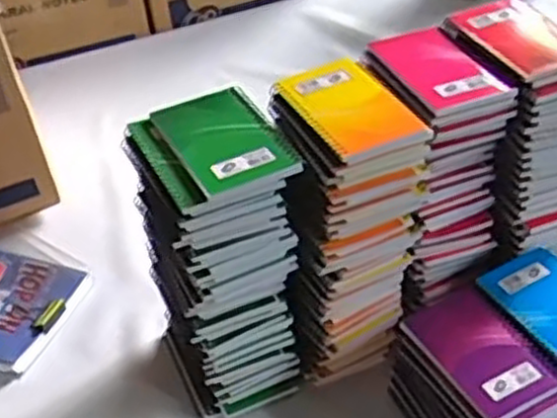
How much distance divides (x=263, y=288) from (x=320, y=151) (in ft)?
0.445

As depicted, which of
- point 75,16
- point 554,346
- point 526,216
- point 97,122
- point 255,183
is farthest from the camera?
point 75,16

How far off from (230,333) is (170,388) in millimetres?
154

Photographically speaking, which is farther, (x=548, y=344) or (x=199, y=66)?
(x=199, y=66)

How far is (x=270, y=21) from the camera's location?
1404 mm

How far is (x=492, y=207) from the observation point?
2.522 feet

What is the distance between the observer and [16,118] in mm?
940

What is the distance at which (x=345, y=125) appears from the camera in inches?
25.34

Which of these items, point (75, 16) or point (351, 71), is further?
point (75, 16)

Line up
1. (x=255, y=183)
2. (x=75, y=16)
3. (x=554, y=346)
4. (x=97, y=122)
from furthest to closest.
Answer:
(x=75, y=16)
(x=97, y=122)
(x=554, y=346)
(x=255, y=183)

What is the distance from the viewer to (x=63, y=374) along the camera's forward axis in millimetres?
824

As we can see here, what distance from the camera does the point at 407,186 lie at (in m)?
0.663

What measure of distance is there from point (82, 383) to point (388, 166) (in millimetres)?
414

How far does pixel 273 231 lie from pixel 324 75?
0.546ft

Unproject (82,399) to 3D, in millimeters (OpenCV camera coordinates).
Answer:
(-203, 198, 794)

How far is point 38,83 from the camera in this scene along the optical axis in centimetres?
131.8

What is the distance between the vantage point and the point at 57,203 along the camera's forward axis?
1028 mm

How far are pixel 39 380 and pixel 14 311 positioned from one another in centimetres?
11.3

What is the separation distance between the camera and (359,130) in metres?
0.636

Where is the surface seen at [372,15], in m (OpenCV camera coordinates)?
(0.178, -0.363, 1.467)

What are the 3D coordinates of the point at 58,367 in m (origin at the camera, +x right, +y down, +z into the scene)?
(-0.238, 0.171, 0.832)

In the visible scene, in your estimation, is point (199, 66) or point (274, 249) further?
point (199, 66)

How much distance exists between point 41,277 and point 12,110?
0.202 meters
